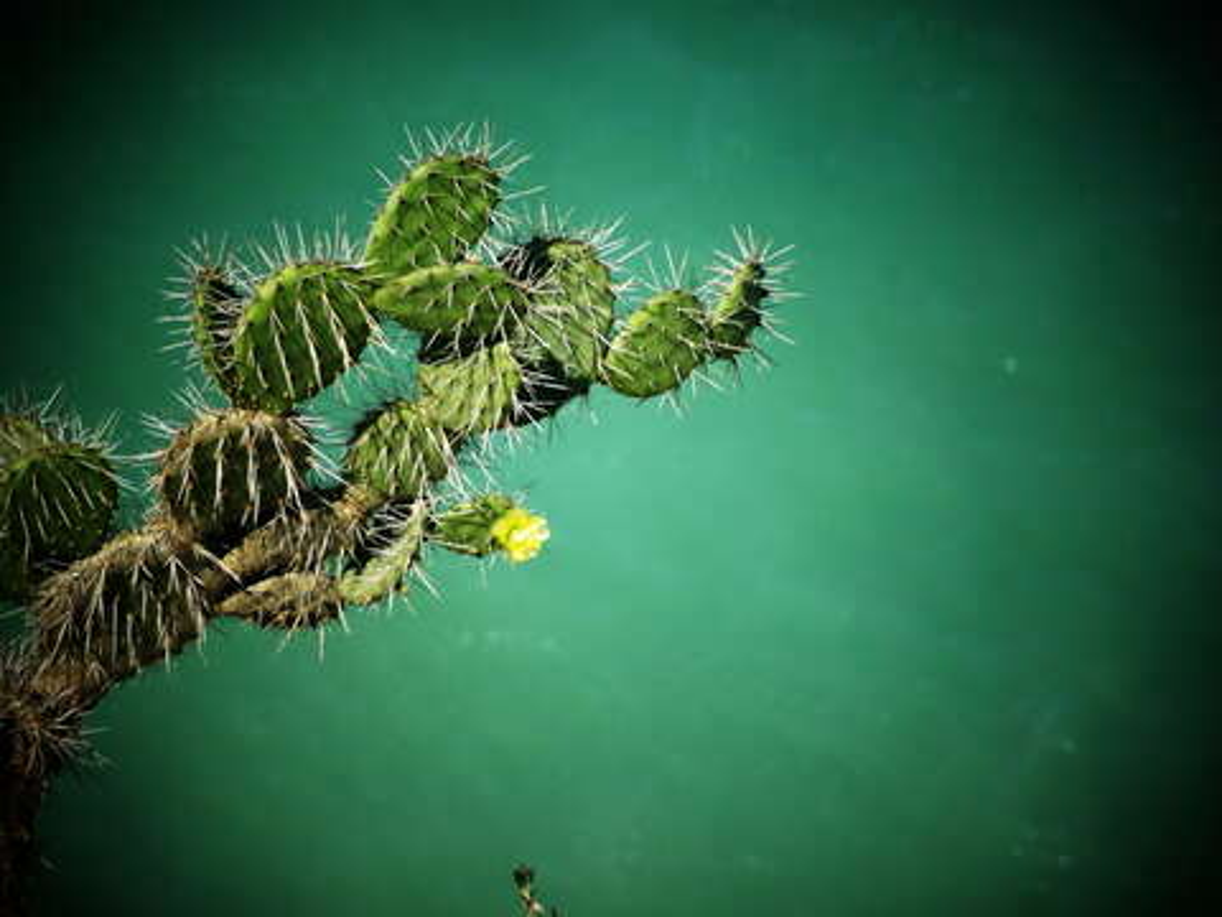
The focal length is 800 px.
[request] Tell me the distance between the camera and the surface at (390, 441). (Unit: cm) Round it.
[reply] 78 centimeters
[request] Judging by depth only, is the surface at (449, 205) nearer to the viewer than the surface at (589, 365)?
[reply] yes
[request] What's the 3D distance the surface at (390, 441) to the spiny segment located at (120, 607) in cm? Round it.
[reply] 26 centimeters
